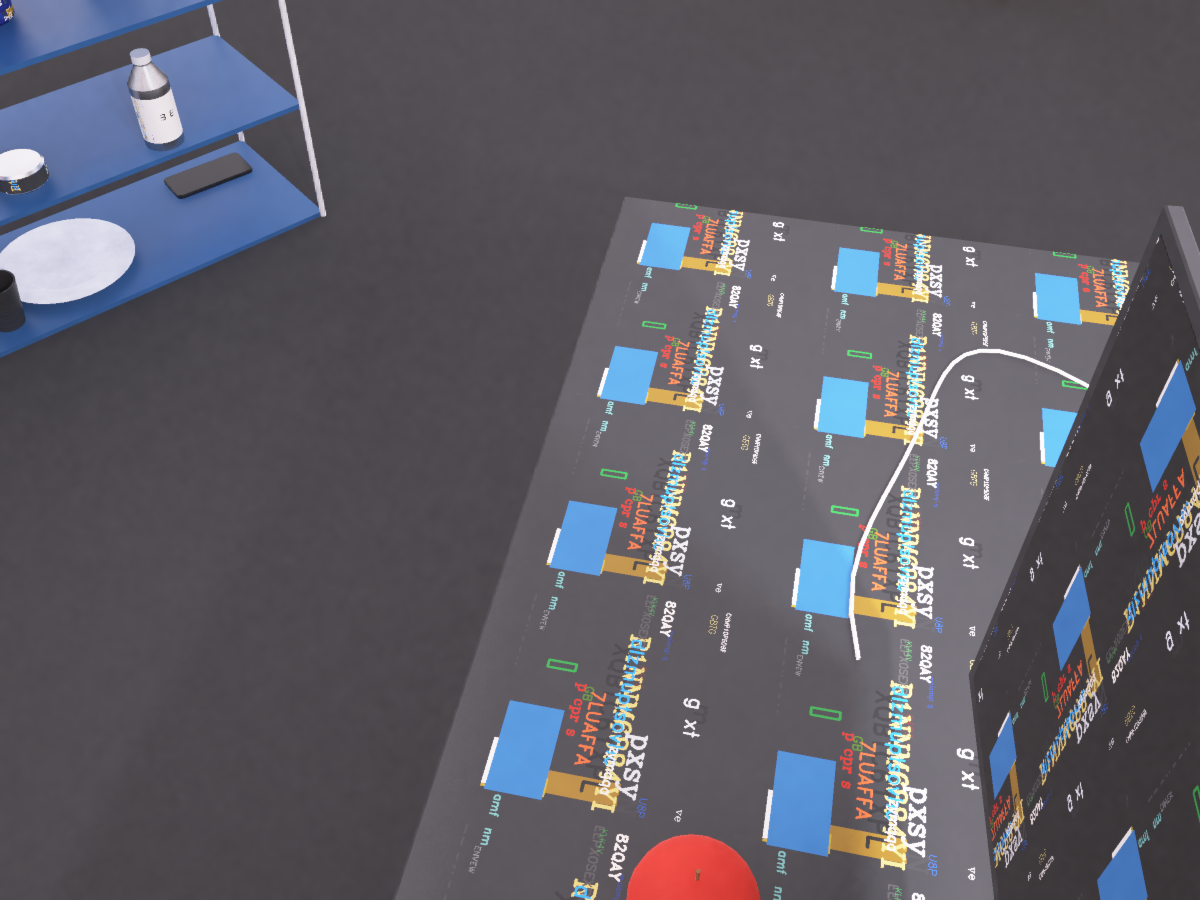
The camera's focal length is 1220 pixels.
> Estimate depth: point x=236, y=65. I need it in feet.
7.3 feet.
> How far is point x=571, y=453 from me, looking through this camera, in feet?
3.3 feet.
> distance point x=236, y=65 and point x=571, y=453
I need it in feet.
5.0 feet.
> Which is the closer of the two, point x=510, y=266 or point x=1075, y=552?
Point x=1075, y=552.
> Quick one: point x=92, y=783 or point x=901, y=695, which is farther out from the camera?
Point x=92, y=783.
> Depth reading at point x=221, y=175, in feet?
7.8 feet.
